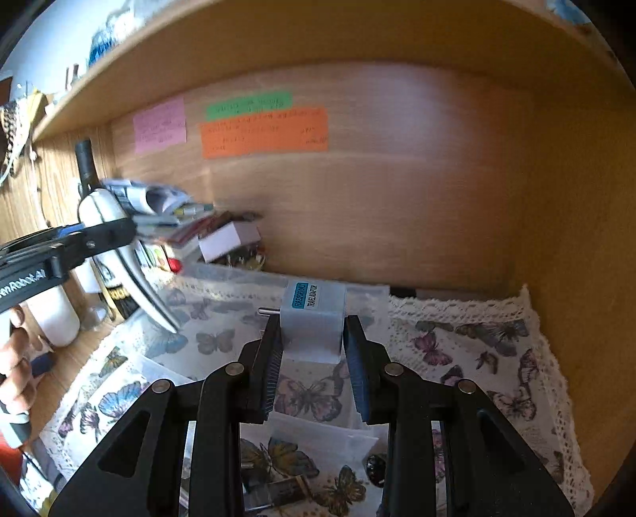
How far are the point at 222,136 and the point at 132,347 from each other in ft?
1.106

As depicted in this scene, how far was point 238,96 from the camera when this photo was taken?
0.937ft

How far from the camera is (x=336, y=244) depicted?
0.378 metres

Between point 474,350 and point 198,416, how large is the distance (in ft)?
0.993

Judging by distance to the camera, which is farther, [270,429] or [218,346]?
[218,346]

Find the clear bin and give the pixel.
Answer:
[309,433]

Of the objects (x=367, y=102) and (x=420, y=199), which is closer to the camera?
(x=367, y=102)

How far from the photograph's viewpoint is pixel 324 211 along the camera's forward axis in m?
0.355

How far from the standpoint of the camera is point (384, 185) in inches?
12.41

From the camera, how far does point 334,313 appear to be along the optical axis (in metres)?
0.104

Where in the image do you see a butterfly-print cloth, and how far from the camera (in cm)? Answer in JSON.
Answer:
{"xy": [476, 350], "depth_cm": 23.9}

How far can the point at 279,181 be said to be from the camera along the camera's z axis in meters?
0.347

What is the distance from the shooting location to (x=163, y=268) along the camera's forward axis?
0.334m

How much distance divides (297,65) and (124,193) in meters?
0.298

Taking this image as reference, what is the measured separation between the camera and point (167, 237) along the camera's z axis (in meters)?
0.306

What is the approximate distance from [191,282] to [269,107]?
0.907 ft

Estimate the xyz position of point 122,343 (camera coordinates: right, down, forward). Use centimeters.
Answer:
(-27.3, 11.4, 26.1)

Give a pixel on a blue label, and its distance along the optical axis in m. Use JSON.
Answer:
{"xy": [301, 296], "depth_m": 0.111}

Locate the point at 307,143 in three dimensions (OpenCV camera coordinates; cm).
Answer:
(-0.7, -16.5, 30.9)

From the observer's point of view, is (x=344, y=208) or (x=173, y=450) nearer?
(x=173, y=450)
